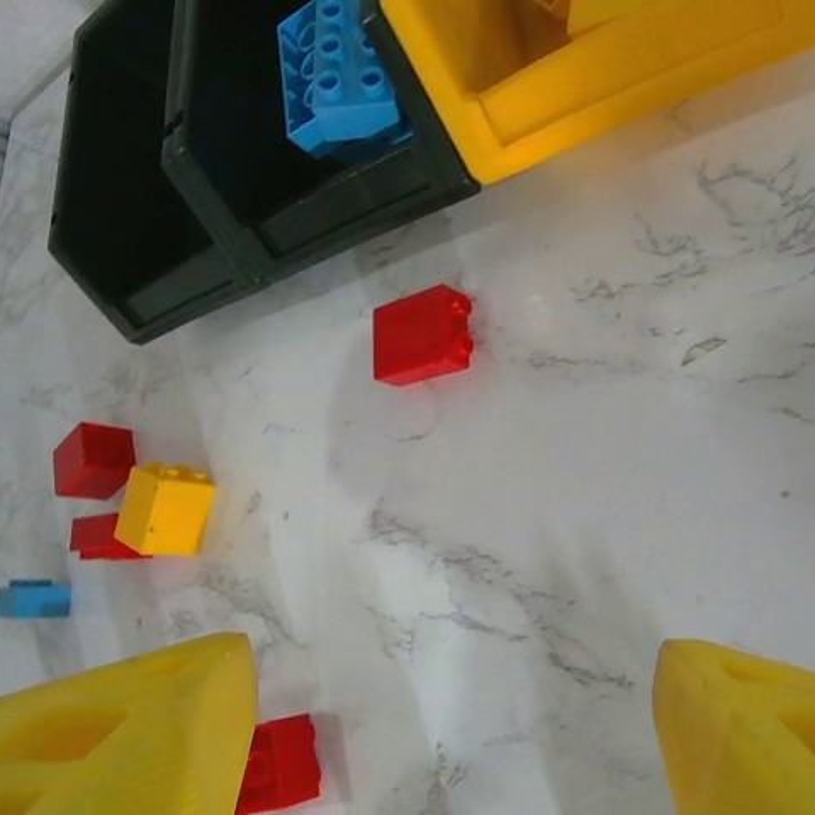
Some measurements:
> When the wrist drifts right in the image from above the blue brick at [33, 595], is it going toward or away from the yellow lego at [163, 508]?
toward
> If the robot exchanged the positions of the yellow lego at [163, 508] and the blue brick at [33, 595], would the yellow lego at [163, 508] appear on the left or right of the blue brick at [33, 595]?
left
